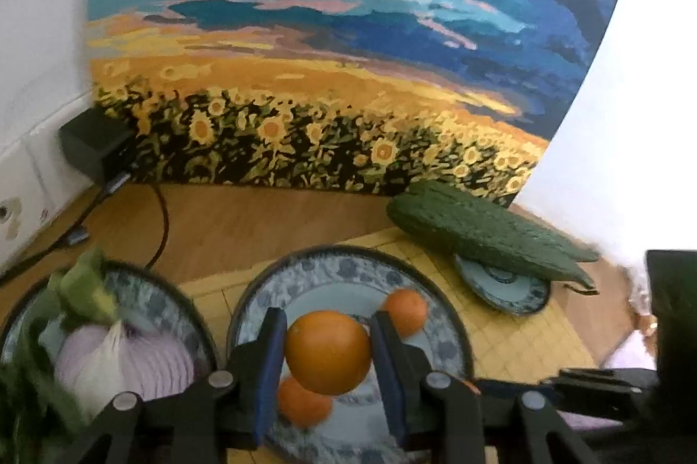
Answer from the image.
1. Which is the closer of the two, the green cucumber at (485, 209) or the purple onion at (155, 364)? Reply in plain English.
I'd say the purple onion.
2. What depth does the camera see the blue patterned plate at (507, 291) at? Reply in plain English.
Its depth is about 28.9 cm.
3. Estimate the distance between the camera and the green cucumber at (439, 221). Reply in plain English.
About 26.0 cm from the camera.
